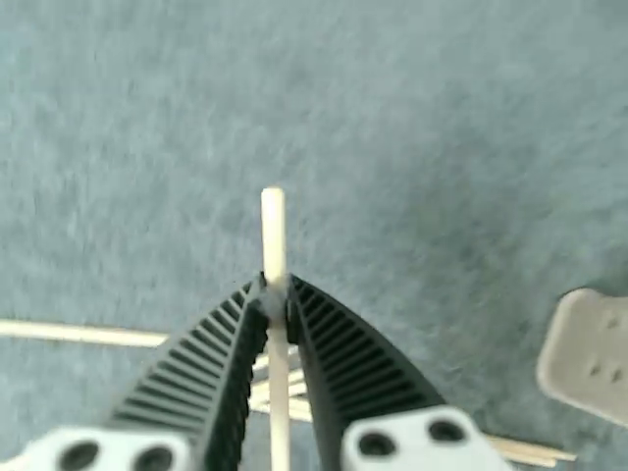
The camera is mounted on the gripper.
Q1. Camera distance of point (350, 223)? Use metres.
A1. 0.286 metres

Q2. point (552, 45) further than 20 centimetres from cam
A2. yes

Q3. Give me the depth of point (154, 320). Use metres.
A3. 0.270 metres

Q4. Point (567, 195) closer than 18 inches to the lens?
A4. yes

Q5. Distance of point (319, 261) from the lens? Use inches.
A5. 11.1 inches

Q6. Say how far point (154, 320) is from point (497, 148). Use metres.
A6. 0.248 metres

